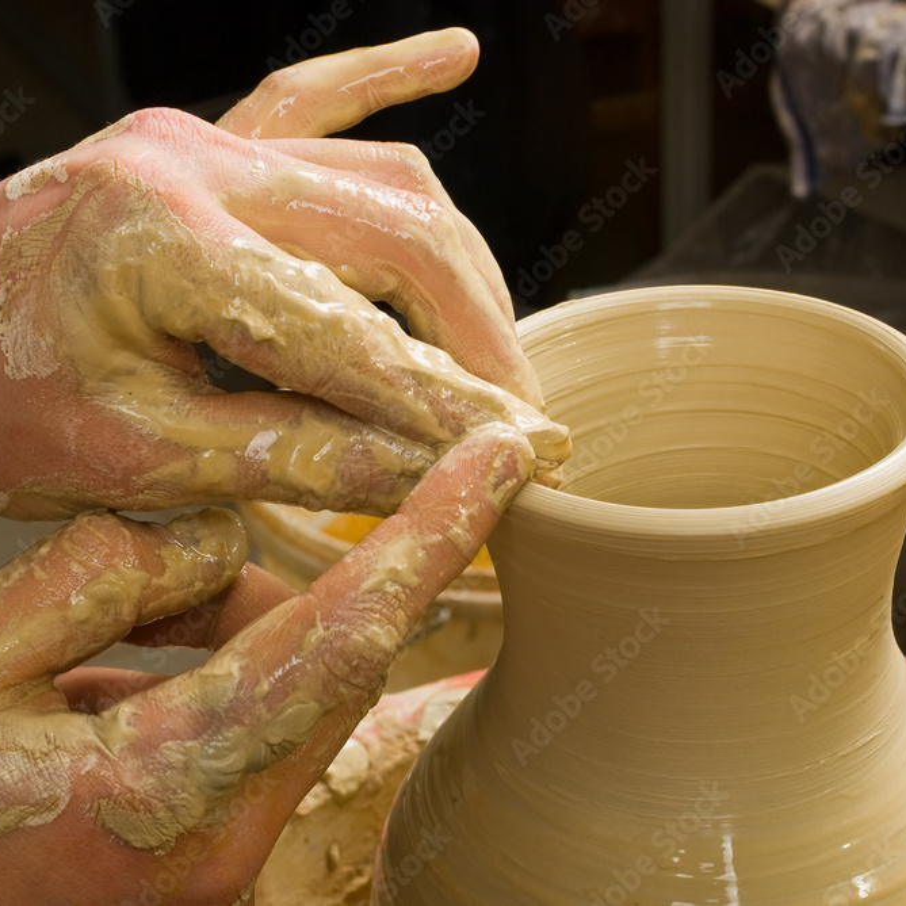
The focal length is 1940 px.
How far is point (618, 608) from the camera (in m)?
0.524
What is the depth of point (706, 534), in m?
0.502
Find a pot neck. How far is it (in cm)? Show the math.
Position in the image: (695, 643)
Edges: (500, 656), (894, 643)
Size in the image = √((894 - 500)² + (656 - 643)²) = 394 px
True size ≈ 10.9 cm
Distance from the camera = focal length · true size / size in the image = 1940 · 10.9 / 394 = 53.7 cm
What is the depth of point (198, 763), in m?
0.511
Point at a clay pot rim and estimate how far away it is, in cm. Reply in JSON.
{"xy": [784, 508], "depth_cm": 50.4}
